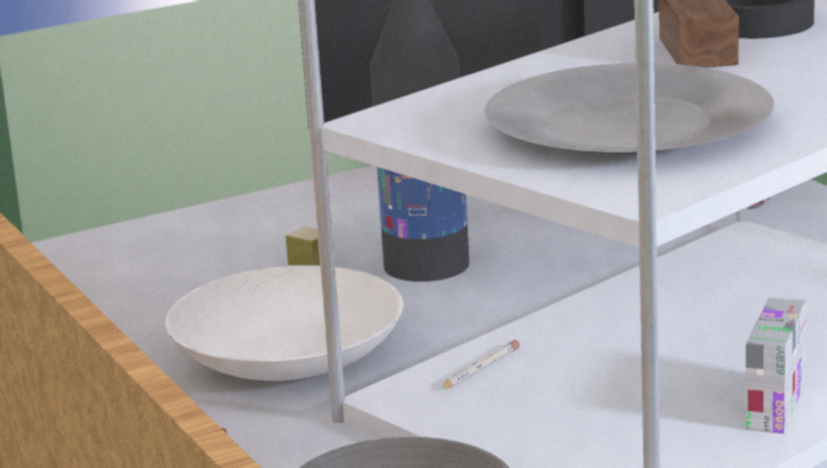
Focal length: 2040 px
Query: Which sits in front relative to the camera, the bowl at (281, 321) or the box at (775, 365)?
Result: the box
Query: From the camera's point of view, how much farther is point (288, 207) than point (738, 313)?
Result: approx. 1 ft
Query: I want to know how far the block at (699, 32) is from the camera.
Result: approx. 5 ft
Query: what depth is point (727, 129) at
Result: approx. 4 ft
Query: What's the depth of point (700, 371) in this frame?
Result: approx. 5 ft
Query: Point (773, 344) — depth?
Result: approx. 5 ft
